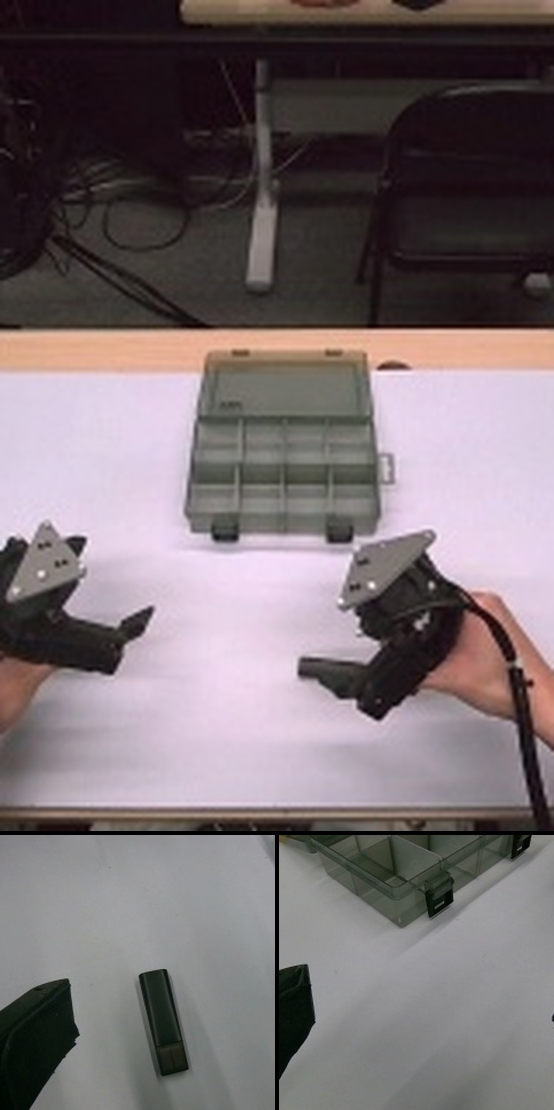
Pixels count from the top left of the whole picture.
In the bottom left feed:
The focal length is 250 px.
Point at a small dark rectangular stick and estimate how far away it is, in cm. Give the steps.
Location: (162, 1020)
Edge pixels: (152, 970), (173, 1072)
Size in the image = √((173 - 152)² + (1072 - 970)²) = 104 px
True size ≈ 6.2 cm
Depth = focal length × true size / size in the image = 250 × 6.2 / 104 = 14.9 cm
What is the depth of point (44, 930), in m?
0.170
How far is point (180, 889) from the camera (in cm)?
18.9
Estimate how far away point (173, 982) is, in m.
0.164
